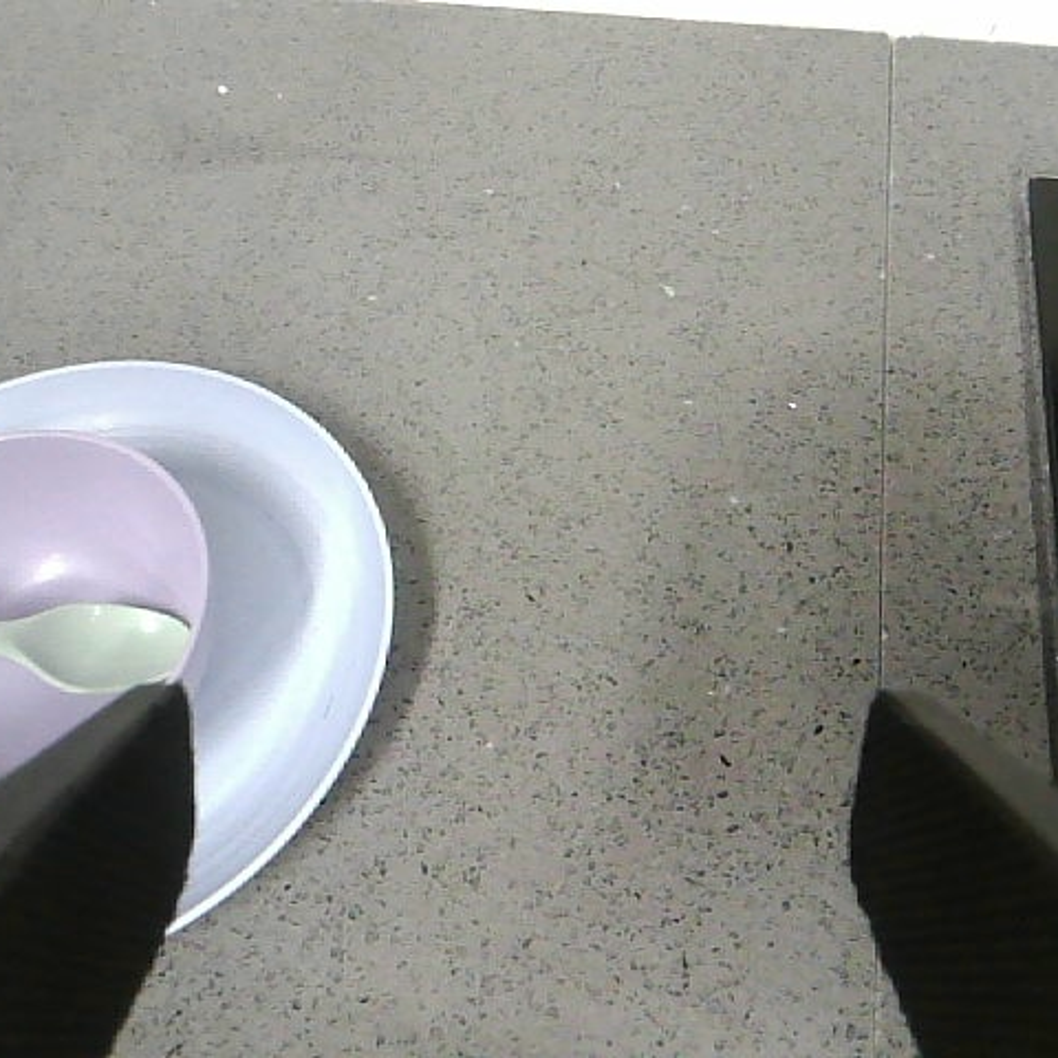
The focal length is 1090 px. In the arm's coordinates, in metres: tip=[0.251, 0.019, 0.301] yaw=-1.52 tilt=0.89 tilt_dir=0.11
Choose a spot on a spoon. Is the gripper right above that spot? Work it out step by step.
Spoon: at (87, 649)
Going straight down, the gripper lands at: (573, 989)
Error right in the image ≈ -0.161 m
Error up in the image ≈ 0.101 m
Image right, in the arm's axes = (cos(yaw), sin(yaw)) = (cos(-1.52), sin(-1.52)) = (0.051, -0.999)
Image up, in the arm's axes = (-sin(yaw), cos(yaw)) = (0.999, 0.051)
Move = error right * image right + error up * image up = -0.161 * (0.051, -0.999) + 0.101 * (0.999, 0.051) = (0.093, 0.166) m
Target = tip + move = (0.251, 0.019) + (0.093, 0.166) = (0.344, 0.185) m
Length of the move = sqrt(0.093^2 + 0.166^2) = 0.190 m
Lined up (within 0.02 m)? 0.190 >= 0.02, so no
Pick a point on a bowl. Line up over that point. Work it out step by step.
Bowl: at (9, 527)
Going straight down, the gripper lands at: (573, 989)
Error right in the image ≈ -0.204 m
Error up in the image ≈ 0.152 m
Image right, in the arm's axes = (cos(yaw), sin(yaw)) = (cos(-1.52), sin(-1.52)) = (0.051, -0.999)
Image up, in the arm's axes = (-sin(yaw), cos(yaw)) = (0.999, 0.051)
Move = error right * image right + error up * image up = -0.204 * (0.051, -0.999) + 0.152 * (0.999, 0.051) = (0.141, 0.212) m
Target = tip + move = (0.251, 0.019) + (0.141, 0.212) = (0.392, 0.231) m
Length of the move = sqrt(0.141^2 + 0.212^2) = 0.255 m
Already lined up (within 0.02 m)? 0.255 >= 0.02, so no
